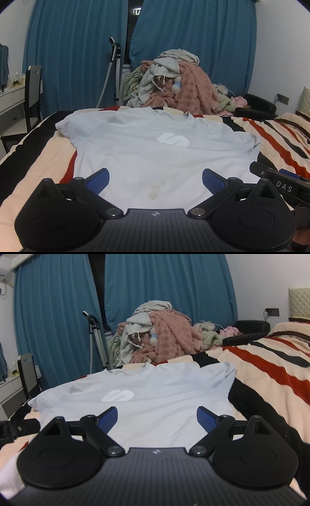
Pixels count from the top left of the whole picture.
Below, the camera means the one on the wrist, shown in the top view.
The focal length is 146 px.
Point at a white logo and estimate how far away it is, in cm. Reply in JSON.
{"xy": [173, 139], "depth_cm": 47.0}
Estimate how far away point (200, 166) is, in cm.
35.9
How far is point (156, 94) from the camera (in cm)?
121.8
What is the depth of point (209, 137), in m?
0.53
